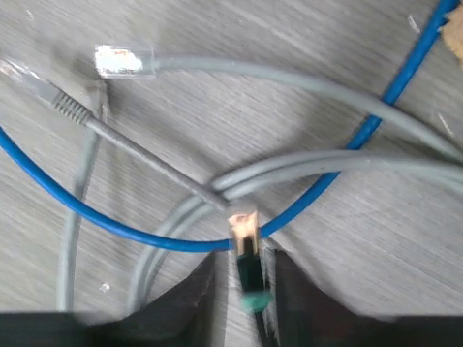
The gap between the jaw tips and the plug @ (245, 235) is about 0.5 inches.
